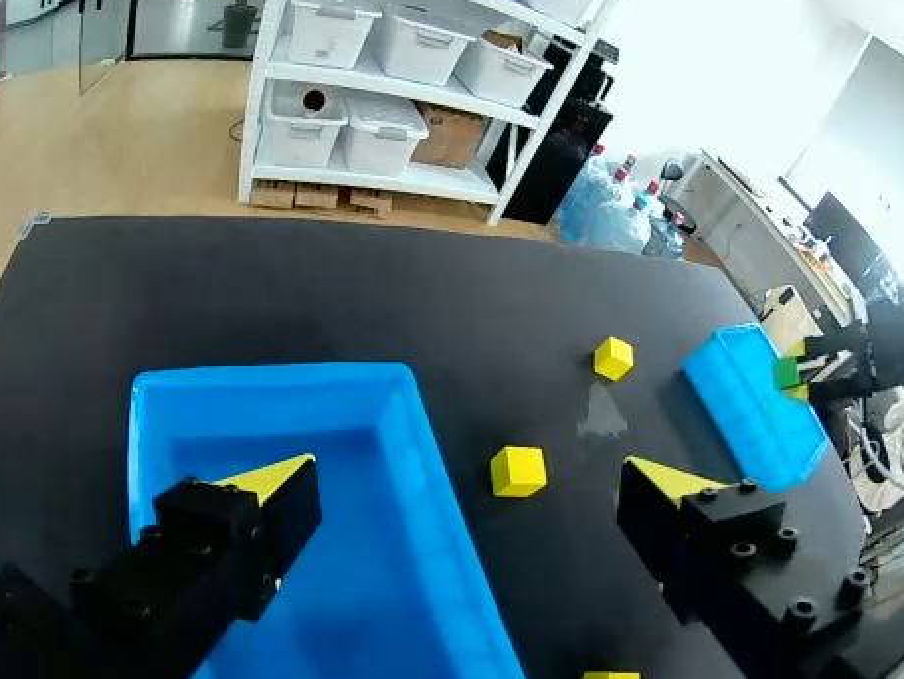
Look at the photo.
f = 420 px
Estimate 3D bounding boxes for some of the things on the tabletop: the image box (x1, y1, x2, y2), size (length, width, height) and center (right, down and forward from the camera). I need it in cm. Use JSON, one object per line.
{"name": "yellow cube", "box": [491, 445, 546, 497], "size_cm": [3.4, 3.2, 2.8], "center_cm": [4.7, 10.3, 30.0]}

